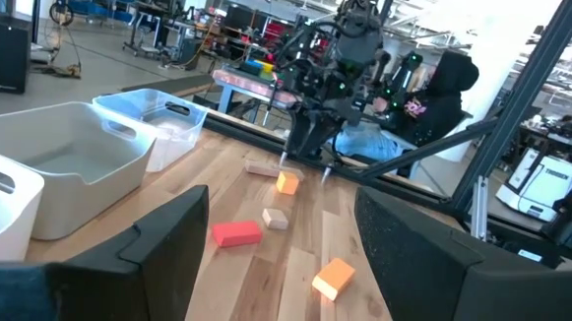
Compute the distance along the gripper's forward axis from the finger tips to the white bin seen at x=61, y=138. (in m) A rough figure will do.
About 0.33 m.
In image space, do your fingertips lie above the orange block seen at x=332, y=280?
Yes.
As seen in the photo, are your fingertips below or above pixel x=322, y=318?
Above.
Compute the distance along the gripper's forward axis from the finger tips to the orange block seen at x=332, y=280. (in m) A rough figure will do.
About 0.20 m.
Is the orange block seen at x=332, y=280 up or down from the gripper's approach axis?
Down.
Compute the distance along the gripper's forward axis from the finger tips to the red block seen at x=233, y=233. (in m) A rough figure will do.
About 0.23 m.
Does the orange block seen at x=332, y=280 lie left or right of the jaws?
Right.
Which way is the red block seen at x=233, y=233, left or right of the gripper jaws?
Left.
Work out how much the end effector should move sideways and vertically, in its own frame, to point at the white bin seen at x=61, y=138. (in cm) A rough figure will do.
Left by 29 cm, then down by 9 cm.
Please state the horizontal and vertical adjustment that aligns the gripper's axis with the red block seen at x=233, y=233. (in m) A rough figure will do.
Left by 0.04 m, then down by 0.18 m.
